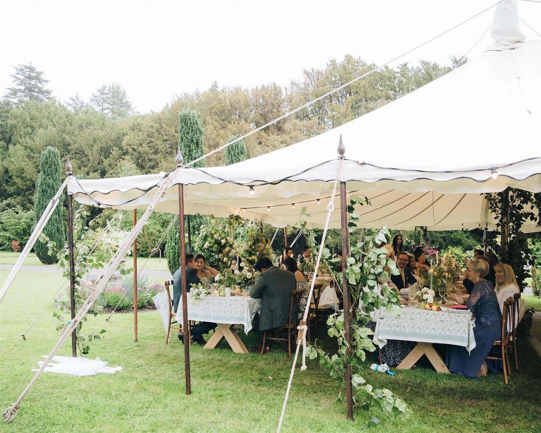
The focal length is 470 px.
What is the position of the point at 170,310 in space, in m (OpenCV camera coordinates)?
(-1.44, 1.35, 6.78)

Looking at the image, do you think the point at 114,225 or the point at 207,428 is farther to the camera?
the point at 114,225

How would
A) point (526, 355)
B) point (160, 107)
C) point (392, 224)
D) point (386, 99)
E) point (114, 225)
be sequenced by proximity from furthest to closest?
point (160, 107) → point (386, 99) → point (114, 225) → point (392, 224) → point (526, 355)

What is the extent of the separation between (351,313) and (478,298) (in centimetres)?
149

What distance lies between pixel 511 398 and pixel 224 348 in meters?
3.59

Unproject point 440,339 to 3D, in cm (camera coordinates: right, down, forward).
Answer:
(183, 132, 508)

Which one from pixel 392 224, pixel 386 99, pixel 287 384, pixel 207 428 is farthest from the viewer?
pixel 386 99

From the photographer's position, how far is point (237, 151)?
55.0ft

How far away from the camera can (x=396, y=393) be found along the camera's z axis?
4.70 m

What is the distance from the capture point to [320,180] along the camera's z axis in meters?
3.99

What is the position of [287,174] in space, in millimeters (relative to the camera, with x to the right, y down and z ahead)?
(149, -368, 4133)

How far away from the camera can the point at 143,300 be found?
10164 mm

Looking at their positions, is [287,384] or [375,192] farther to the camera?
[375,192]

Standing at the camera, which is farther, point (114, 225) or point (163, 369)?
point (114, 225)

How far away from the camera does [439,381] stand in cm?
505

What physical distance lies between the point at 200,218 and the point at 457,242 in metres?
9.56

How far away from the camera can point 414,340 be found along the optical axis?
519 cm

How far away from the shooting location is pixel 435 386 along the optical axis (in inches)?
193

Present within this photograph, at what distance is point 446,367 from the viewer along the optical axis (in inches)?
211

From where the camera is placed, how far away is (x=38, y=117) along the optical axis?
31.2m

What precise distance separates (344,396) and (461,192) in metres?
2.16

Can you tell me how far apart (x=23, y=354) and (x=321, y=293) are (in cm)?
461

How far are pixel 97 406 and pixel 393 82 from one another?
23537 mm
